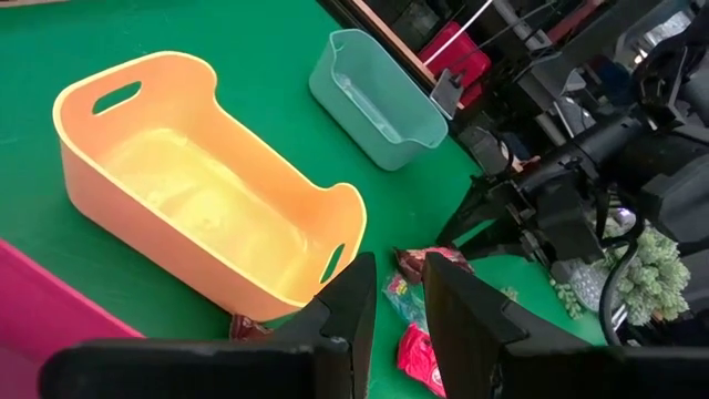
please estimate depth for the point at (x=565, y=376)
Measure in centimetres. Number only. 4
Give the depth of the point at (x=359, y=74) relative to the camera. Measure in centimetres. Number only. 44
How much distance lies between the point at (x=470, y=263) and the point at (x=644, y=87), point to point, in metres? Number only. 0.23
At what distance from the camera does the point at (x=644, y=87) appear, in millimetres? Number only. 300
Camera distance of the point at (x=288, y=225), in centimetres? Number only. 26
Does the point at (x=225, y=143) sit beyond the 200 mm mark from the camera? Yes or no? Yes
